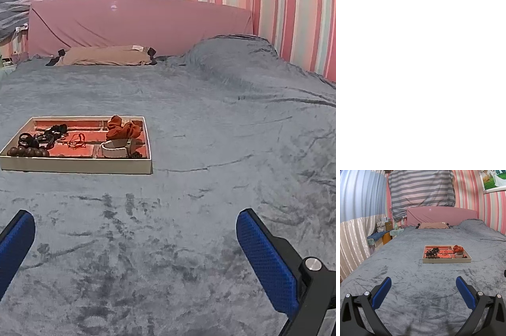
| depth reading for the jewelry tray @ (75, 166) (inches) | 18.4 |
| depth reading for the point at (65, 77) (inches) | 46.7 |
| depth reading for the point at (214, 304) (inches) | 10.8 |
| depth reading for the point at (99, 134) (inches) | 25.1 |
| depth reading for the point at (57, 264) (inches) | 11.3 |
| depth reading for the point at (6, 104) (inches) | 31.1 |
